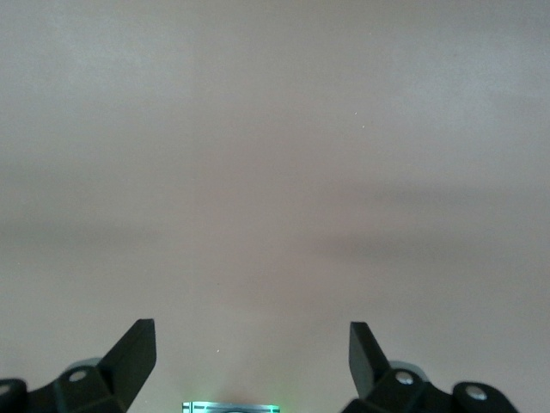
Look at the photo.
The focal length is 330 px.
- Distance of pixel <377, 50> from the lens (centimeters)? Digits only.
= 48
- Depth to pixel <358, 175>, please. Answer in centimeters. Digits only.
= 53
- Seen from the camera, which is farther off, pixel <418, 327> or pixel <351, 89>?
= pixel <418, 327>
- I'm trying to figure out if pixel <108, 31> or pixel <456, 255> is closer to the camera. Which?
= pixel <108, 31>
